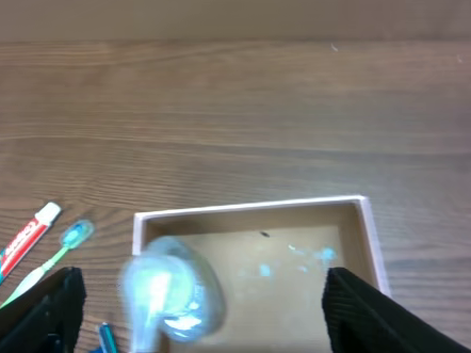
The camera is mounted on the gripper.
(1) With the gripper at the image centre, which of its sides is less likely to bump the green toothbrush at pixel (79, 231), left or right?
Solution: right
(2) If the green toothbrush at pixel (79, 231) and the small bottle at pixel (169, 282) swapped places, would the green toothbrush at pixel (79, 231) end up closer to the camera than it is now?
Solution: yes
(3) Someone directly in front of the camera, looking back at it, wants to face the green toothbrush at pixel (79, 231). Should they turn right or left?
Solution: right
